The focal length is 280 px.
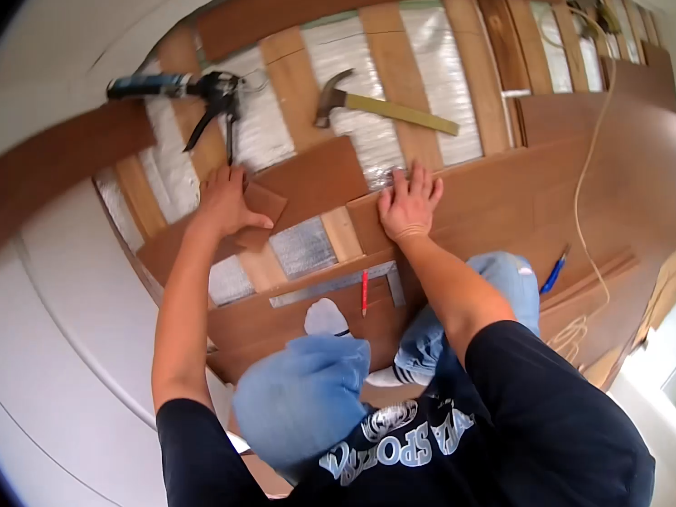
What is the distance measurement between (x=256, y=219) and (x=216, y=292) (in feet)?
0.847

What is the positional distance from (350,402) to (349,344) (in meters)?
0.266

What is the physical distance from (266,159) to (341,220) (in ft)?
0.663

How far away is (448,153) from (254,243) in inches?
17.90

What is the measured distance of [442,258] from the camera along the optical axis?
43.1cm

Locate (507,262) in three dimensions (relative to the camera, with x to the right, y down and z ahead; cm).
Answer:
(28.0, 1.5, 40.7)

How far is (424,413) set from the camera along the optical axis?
0.959 ft

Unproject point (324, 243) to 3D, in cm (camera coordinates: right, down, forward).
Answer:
(-2.9, -2.2, 61.3)

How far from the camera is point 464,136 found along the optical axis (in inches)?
20.97

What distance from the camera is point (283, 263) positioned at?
0.626 metres

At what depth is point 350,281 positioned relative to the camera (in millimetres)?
624

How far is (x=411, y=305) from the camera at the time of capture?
701mm

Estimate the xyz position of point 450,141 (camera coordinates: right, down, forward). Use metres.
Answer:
(0.241, -0.247, 0.542)

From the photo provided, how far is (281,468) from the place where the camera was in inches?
10.22

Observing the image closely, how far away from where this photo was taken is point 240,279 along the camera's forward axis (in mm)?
635

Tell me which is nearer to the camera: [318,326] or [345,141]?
[345,141]

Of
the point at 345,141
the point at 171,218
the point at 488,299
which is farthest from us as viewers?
the point at 171,218

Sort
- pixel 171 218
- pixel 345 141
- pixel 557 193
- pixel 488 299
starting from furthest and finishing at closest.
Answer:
1. pixel 557 193
2. pixel 171 218
3. pixel 345 141
4. pixel 488 299

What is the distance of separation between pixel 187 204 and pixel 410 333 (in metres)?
0.623

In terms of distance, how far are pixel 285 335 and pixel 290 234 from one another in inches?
10.26

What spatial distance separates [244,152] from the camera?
51.4cm

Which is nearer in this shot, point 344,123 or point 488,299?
point 488,299
